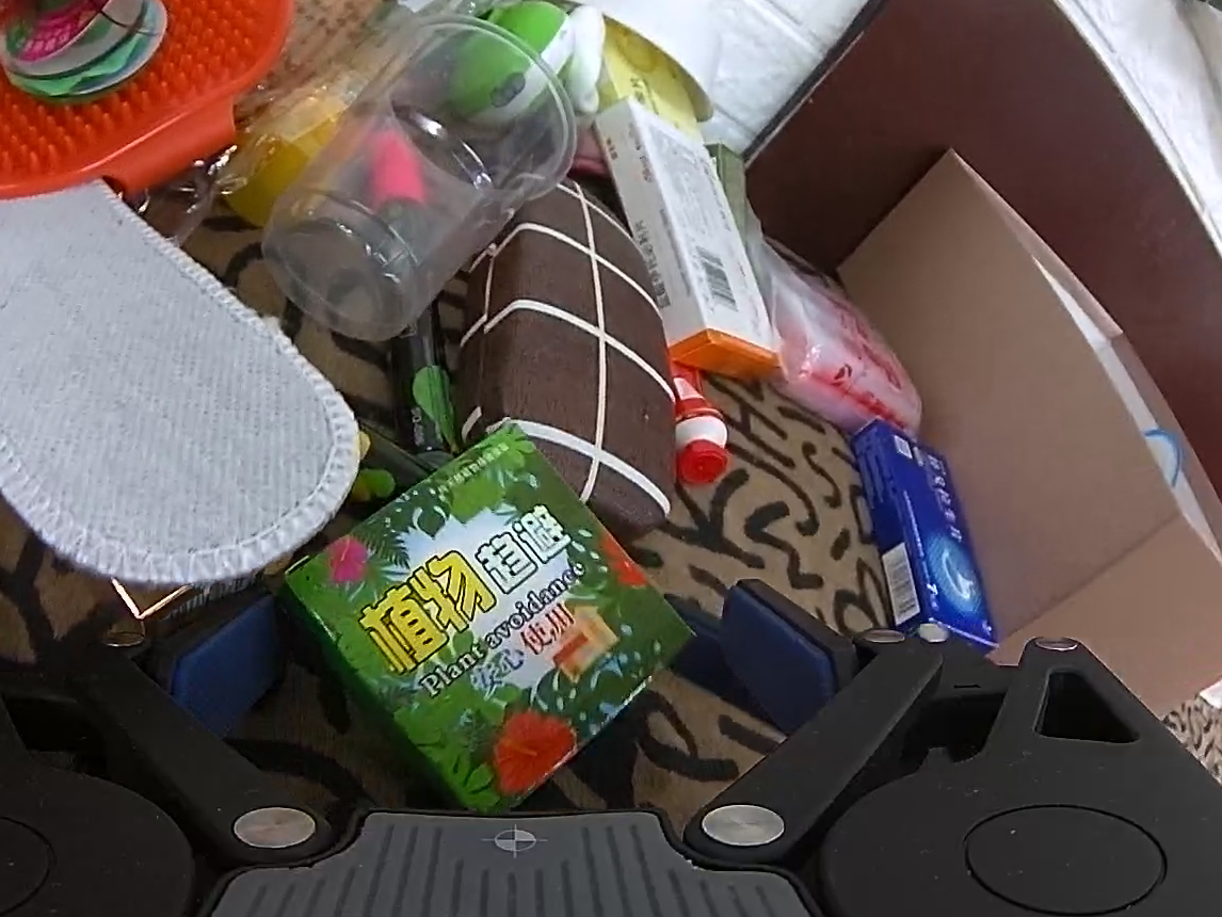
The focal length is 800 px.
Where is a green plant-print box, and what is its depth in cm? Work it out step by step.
Location: (485, 607)
Edge pixels: (389, 505), (590, 737)
Size in pixels = √((590 − 389)² + (737 − 505)²) = 307 px
Actual size ≈ 5.4 cm
Distance = focal length × actual size / size in pixels = 800 × 5.4 / 307 = 14.1 cm
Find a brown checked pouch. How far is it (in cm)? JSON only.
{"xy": [562, 352], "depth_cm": 20.3}
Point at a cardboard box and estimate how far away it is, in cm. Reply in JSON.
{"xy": [1119, 559], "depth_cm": 24.9}
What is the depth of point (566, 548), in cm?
14.5
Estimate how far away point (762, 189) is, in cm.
47.5
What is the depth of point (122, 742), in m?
0.07
